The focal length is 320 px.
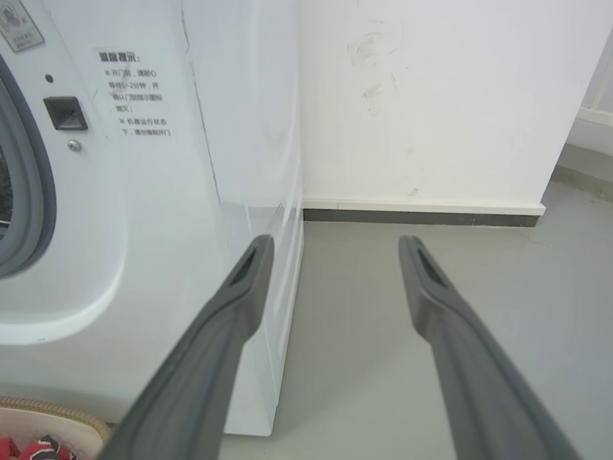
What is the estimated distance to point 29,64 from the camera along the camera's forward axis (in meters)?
0.204

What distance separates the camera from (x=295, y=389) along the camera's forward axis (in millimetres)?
552

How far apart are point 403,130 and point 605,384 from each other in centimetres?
67.0

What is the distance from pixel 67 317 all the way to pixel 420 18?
2.638 feet

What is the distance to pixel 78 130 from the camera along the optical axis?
0.228 meters

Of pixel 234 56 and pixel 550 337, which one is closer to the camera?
pixel 234 56

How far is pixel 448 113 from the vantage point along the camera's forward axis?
755 millimetres

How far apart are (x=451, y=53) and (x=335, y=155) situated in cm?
36.2

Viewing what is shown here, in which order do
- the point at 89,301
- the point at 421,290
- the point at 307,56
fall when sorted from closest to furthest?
the point at 421,290 < the point at 89,301 < the point at 307,56

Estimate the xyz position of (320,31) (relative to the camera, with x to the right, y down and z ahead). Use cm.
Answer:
(3.2, -44.3, 69.4)

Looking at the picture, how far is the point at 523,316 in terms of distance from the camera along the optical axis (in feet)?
2.107

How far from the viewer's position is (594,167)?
3.586ft

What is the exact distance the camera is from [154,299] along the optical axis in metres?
0.296

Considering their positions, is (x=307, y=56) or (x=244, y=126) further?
(x=307, y=56)

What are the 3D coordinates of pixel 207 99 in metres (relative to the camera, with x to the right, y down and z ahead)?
(-0.062, -0.082, 0.202)

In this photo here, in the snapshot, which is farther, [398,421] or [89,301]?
[398,421]

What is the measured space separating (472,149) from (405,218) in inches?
10.42

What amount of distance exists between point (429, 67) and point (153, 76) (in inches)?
27.71

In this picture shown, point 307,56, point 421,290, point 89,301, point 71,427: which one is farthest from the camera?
point 307,56

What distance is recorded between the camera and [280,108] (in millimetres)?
437

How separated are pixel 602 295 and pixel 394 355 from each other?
537mm

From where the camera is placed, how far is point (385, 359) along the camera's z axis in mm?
586

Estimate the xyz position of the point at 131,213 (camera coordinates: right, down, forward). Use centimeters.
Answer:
(-12.8, -1.3, 24.0)
